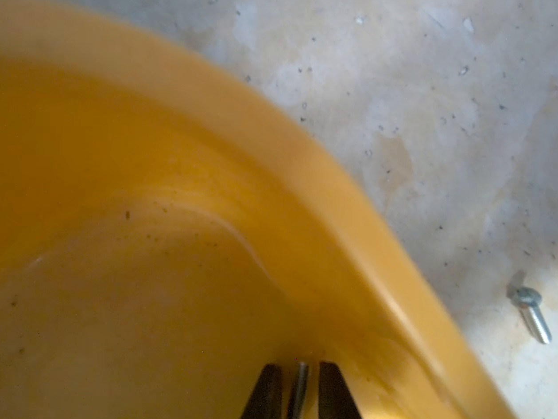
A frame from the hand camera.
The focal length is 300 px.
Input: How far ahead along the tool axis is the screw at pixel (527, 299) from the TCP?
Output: 0.6in
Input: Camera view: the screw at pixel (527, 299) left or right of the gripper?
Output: Right
